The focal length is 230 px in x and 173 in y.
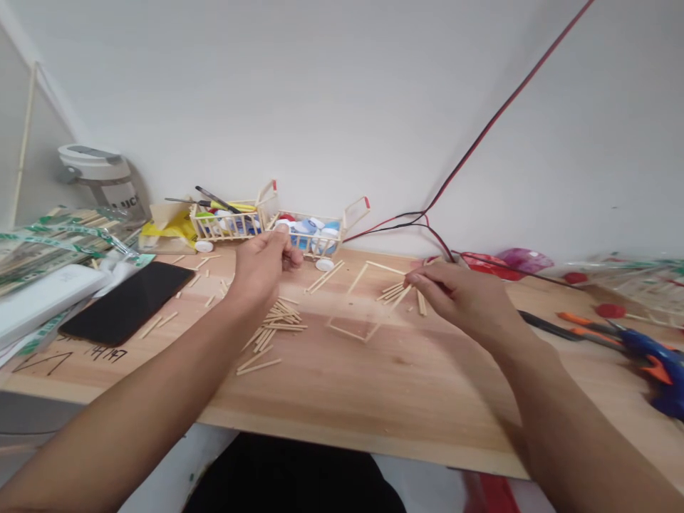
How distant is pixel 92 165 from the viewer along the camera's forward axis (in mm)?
270

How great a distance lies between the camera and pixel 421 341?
1.122 ft

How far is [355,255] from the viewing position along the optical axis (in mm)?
512

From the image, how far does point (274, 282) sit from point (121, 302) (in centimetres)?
79.7

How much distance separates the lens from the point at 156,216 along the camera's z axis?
1.072 ft

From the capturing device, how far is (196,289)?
0.31 meters

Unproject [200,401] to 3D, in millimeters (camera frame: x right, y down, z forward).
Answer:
(-124, 171, 179)

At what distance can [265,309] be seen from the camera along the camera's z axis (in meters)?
0.22

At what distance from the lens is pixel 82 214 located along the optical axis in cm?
28.8

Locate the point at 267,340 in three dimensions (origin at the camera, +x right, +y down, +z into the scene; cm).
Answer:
(-9.6, 14.2, 27.7)

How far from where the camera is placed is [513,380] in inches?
9.56

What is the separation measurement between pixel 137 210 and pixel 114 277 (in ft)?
0.63

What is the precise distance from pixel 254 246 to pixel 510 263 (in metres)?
0.49

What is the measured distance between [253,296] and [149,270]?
2.469 ft

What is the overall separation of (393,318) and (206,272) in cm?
31.3

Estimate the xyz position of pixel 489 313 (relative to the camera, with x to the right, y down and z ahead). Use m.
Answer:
(0.133, 0.070, 0.241)

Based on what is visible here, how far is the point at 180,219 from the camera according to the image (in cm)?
36.3

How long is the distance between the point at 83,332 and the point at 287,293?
0.79 meters
